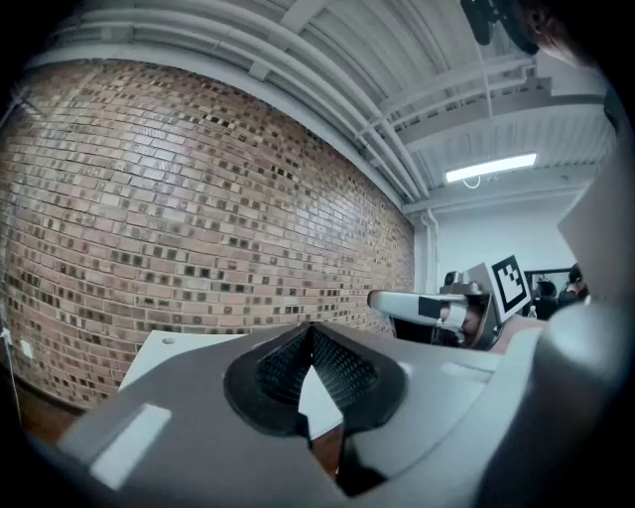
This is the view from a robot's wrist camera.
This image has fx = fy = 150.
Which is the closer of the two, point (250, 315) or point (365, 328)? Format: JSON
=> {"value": "point (250, 315)"}
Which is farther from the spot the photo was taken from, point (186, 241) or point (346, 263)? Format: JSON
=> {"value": "point (346, 263)"}
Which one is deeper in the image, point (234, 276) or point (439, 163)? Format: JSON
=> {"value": "point (439, 163)"}
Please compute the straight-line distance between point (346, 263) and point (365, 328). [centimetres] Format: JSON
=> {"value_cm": 79.6}
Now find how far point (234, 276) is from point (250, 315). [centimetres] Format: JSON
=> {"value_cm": 23.8}
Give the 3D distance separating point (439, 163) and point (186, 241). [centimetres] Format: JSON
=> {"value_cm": 316.0}
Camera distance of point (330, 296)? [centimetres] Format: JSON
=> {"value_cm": 117.1}
